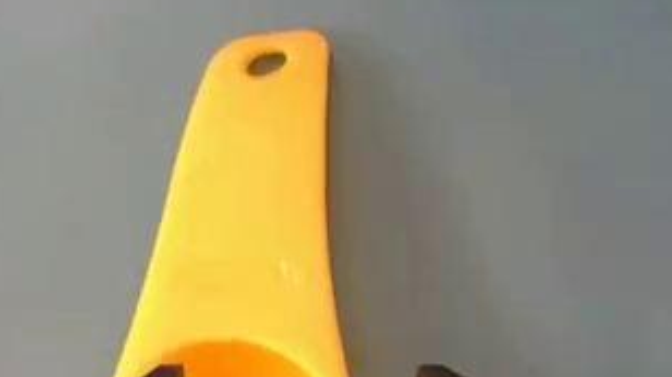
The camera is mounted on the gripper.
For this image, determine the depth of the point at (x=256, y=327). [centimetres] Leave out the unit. 12.6
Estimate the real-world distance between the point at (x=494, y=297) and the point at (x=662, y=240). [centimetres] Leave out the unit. 3.2
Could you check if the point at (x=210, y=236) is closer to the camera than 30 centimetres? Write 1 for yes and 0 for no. 1
